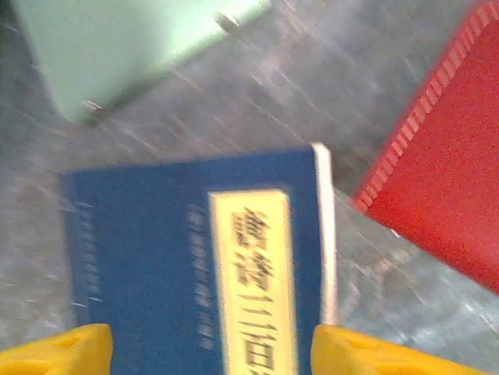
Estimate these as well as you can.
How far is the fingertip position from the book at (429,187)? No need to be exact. approx. 0.08 m
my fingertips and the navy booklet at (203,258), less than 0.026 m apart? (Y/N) N
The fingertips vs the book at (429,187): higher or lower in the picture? lower
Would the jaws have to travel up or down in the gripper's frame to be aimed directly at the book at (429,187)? up
